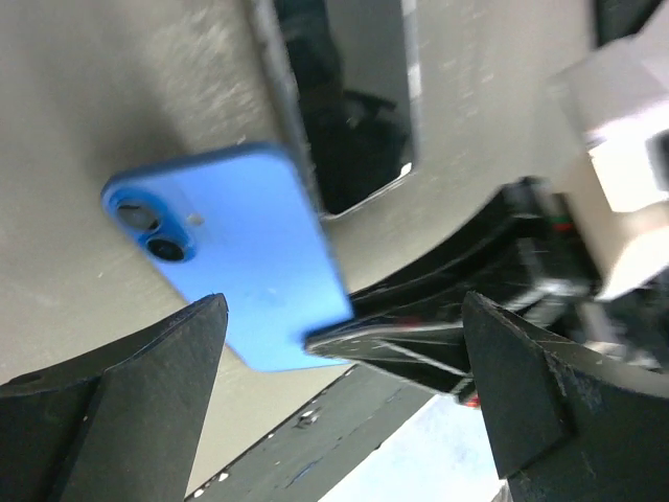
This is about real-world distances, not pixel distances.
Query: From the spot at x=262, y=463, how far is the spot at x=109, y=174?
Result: roughly 226 millimeters
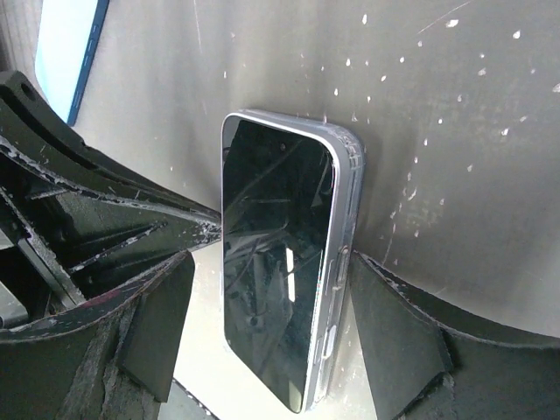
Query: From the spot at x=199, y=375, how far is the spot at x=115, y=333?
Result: roughly 222 millimeters
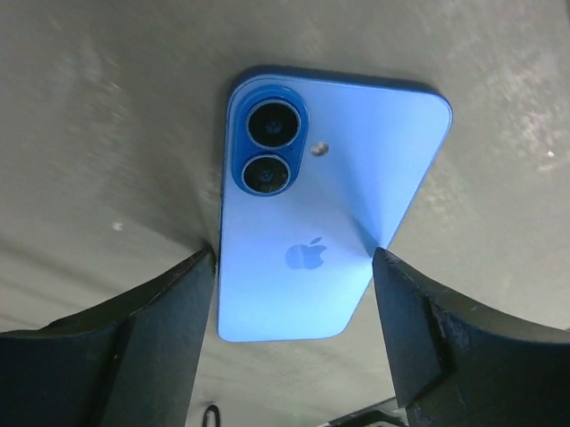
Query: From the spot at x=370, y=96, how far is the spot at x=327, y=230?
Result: roughly 54 millimeters
